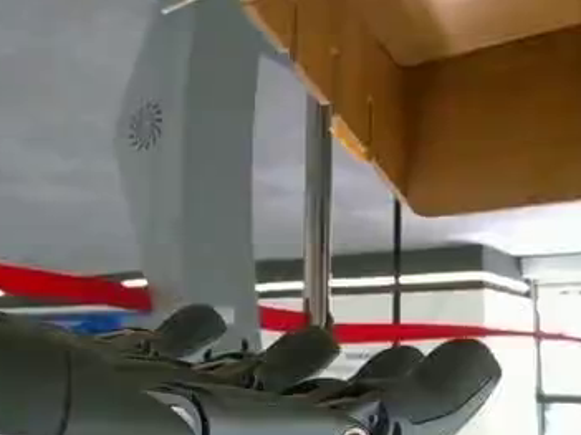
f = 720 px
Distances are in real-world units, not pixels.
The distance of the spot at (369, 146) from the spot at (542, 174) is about 2 in.
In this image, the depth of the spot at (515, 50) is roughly 10 in.
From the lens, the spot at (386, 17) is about 10 in away.
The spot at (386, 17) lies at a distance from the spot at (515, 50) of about 2 in.
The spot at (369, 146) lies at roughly 10 in from the camera.
